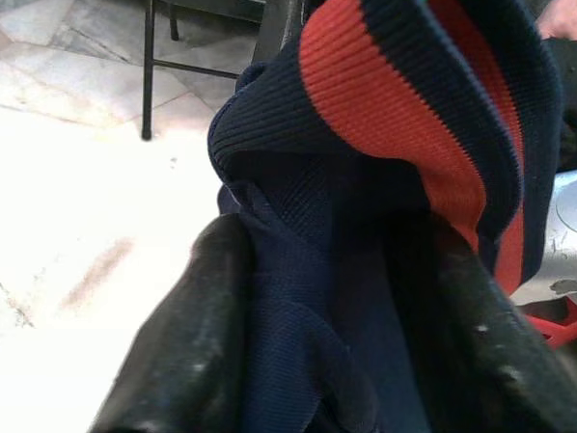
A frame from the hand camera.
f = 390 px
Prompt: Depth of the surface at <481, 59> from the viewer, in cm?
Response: Close to 6.2 centimeters.

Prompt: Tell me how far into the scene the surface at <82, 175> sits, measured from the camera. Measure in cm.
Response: Close to 86.2 centimeters.

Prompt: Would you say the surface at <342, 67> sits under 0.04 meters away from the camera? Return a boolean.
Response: false

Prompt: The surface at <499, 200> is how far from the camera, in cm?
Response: Looks like 7.1 centimeters.

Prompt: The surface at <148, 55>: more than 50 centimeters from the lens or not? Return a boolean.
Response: true

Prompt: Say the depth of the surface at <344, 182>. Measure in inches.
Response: It's roughly 3.2 inches from the lens.

